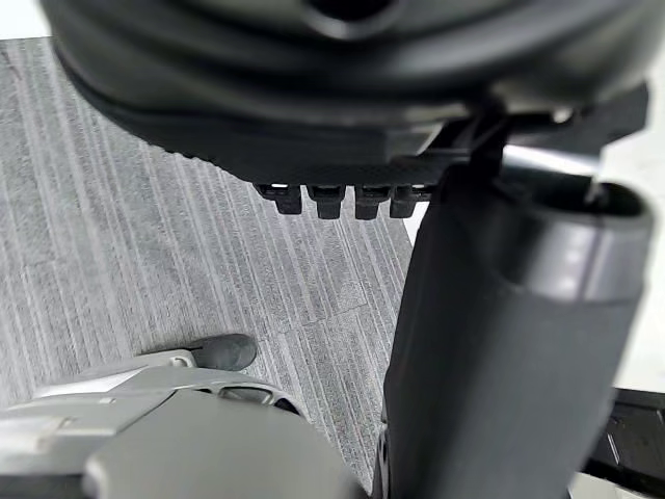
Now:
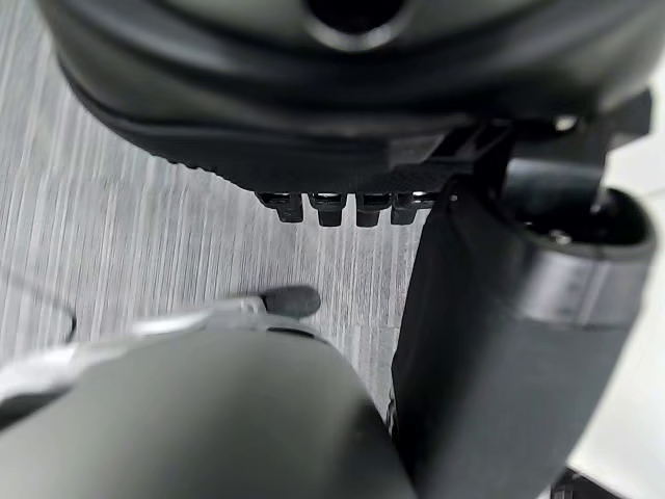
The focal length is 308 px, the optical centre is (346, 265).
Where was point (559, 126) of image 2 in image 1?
moved
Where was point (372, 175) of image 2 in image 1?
on the gripper
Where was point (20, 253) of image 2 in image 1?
out of view
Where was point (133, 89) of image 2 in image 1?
on the gripper
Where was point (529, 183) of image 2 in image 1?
moved
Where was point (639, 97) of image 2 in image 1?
on the gripper
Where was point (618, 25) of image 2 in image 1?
on the gripper
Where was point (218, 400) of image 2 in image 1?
out of view
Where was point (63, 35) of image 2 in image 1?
on the gripper
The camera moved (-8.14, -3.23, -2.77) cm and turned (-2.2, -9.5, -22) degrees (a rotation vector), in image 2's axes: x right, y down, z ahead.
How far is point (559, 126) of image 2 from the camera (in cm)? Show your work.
Match in image 1: it moved, so can't triangulate
Estimated depth ≈ 4.8 cm
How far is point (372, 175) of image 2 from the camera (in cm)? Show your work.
Match in image 1: it moves with the camera, so can't triangulate
Estimated depth ≈ 7.5 cm
